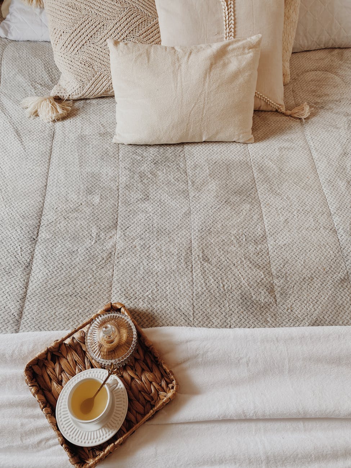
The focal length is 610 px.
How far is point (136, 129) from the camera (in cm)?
173.2
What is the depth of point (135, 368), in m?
1.332
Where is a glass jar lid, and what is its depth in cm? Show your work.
Location: (111, 338)
Endpoints: (103, 365), (119, 313)
Span in pixels = √((119 - 103)² + (365 - 313)²) = 54 px
Physical span ≈ 11.7 cm
Depth = focal length · physical span / span in pixels = 610 · 11.7 / 54 = 132.2 cm
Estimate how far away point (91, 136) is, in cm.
181.7
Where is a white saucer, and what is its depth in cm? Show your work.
Location: (92, 428)
Endpoints: (68, 440), (121, 381)
Span in pixels = √((121 - 68)² + (440 - 381)²) = 79 px
Physical span ≈ 16.2 cm
Depth = focal length · physical span / span in pixels = 610 · 16.2 / 79 = 125.1 cm
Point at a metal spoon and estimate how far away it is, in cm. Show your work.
Location: (90, 400)
Endpoints: (82, 412), (111, 371)
Span in pixels = √((111 - 82)² + (412 - 371)²) = 50 px
Physical span ≈ 10.3 cm
Depth = focal length · physical span / span in pixels = 610 · 10.3 / 50 = 125.7 cm
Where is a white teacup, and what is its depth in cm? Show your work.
Location: (108, 403)
Endpoints: (71, 417), (114, 378)
Span in pixels = √((114 - 71)² + (417 - 378)²) = 58 px
Physical span ≈ 12.0 cm
Depth = focal length · physical span / span in pixels = 610 · 12.0 / 58 = 126.2 cm
